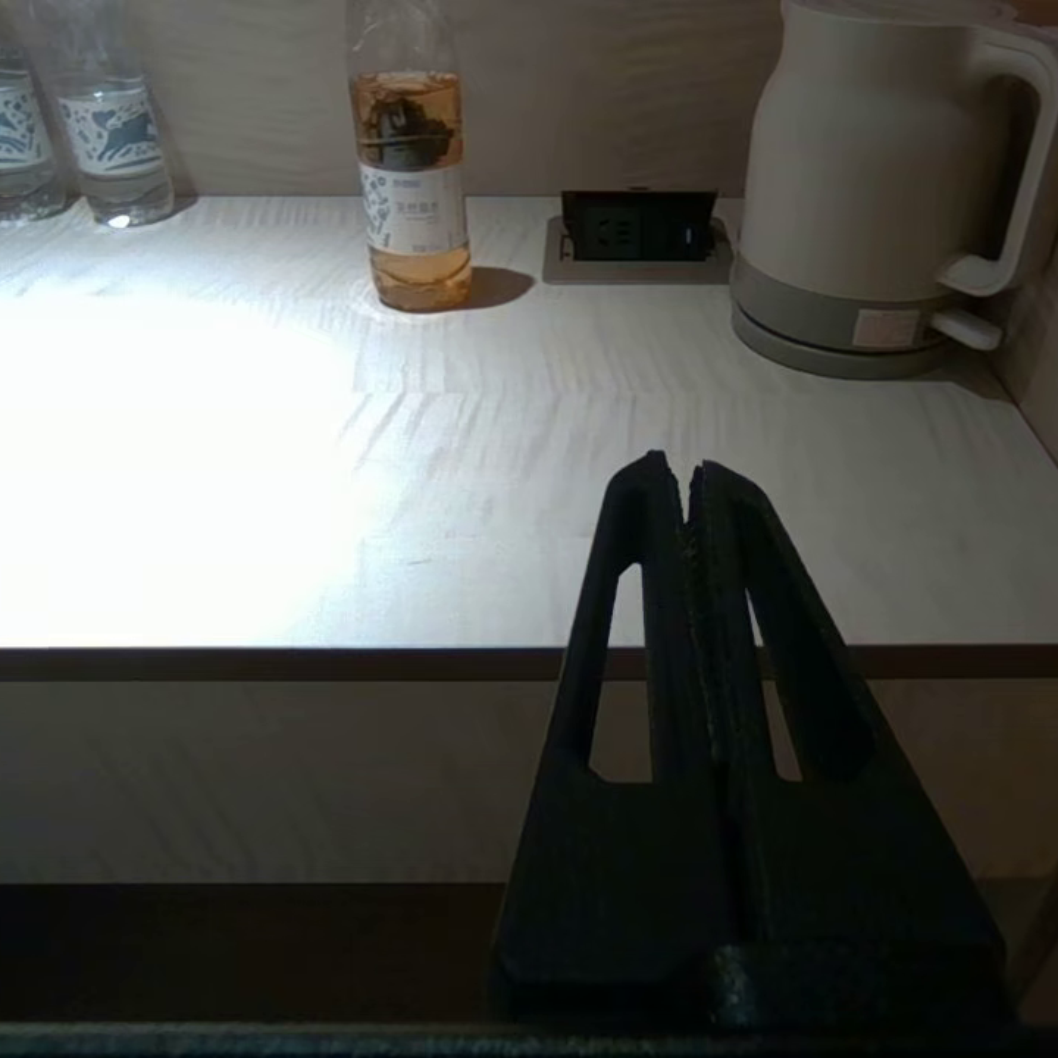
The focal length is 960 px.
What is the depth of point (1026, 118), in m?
0.48
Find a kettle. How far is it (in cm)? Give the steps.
Location: (864, 269)
Edges: (750, 149), (1056, 223)
Size in the image = √((1056 − 750)² + (223 − 149)²) = 315 px
Real size ≈ 16.9 cm
Distance = focal length × real size / size in the image = 960 × 16.9 / 315 = 51.5 cm
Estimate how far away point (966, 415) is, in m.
0.52
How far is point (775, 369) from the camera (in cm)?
56.2
